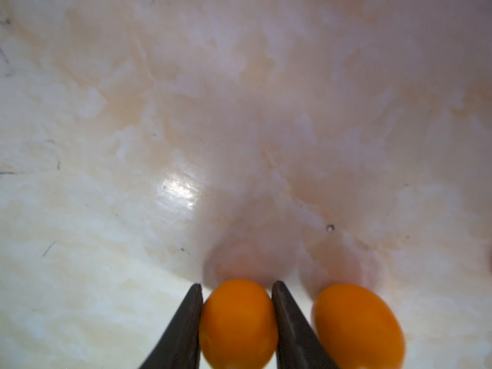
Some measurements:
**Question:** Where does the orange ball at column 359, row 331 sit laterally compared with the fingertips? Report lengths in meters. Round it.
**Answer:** Roughly 0.04 m to the right for the orange ball at column 359, row 331.

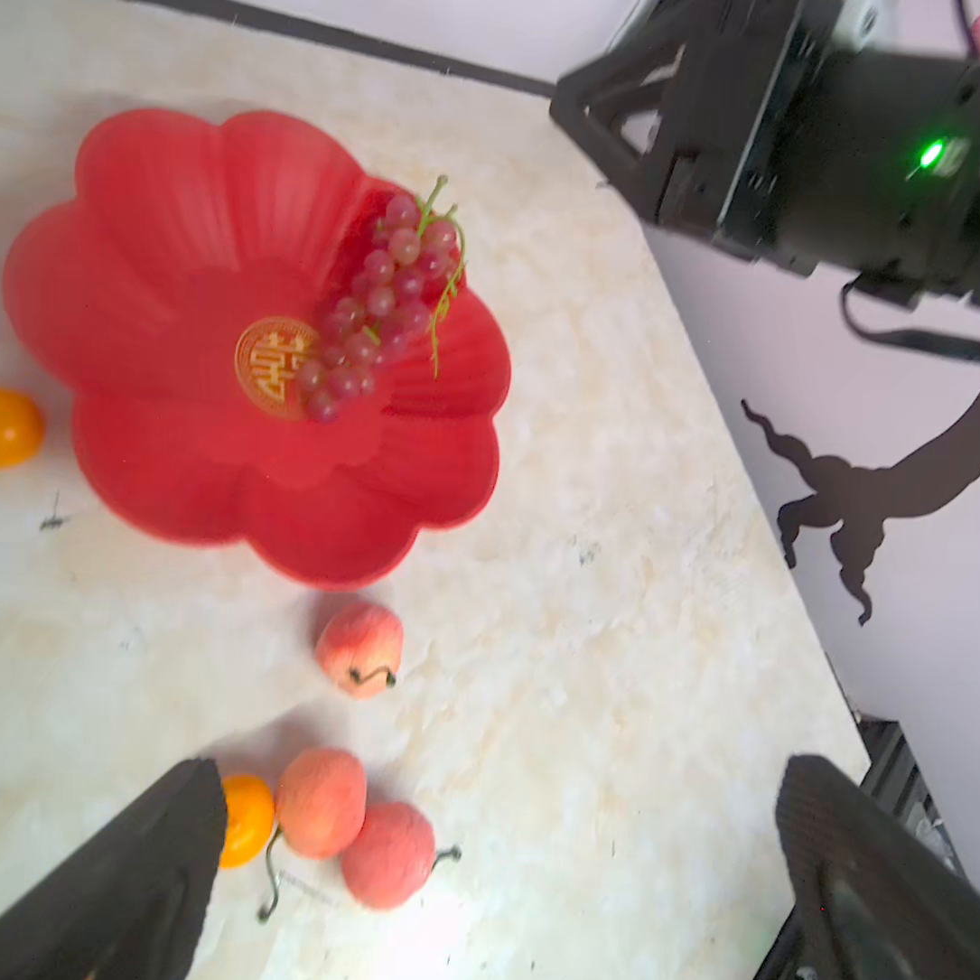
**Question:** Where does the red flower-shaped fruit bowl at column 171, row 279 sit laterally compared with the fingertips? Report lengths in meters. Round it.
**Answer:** Roughly 0.17 m to the left for the red flower-shaped fruit bowl at column 171, row 279.

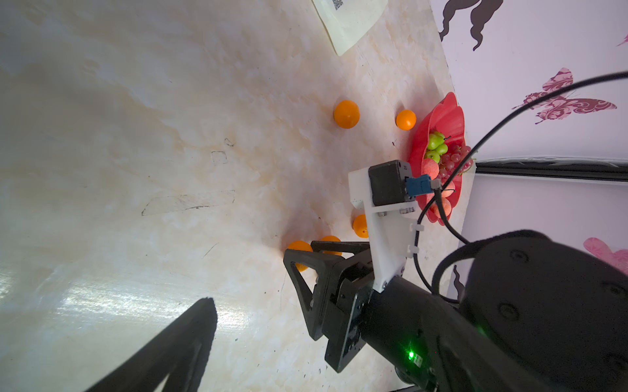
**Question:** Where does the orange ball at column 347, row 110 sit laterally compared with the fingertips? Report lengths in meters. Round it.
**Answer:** Roughly 0.04 m to the right for the orange ball at column 347, row 110.

